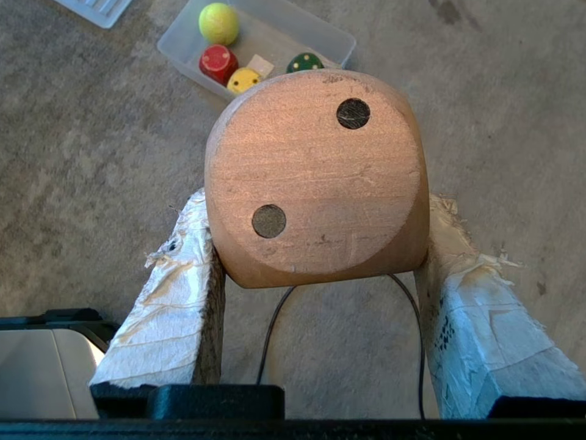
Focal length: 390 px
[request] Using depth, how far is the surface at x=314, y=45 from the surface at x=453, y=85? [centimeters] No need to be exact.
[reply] 25 centimeters
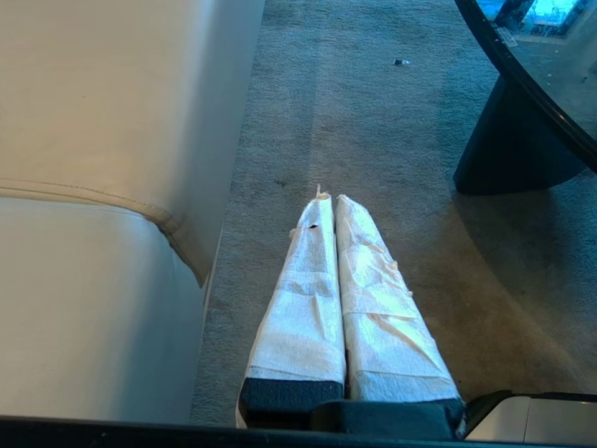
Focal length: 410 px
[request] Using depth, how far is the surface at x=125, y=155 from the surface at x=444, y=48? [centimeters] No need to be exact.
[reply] 90 centimeters
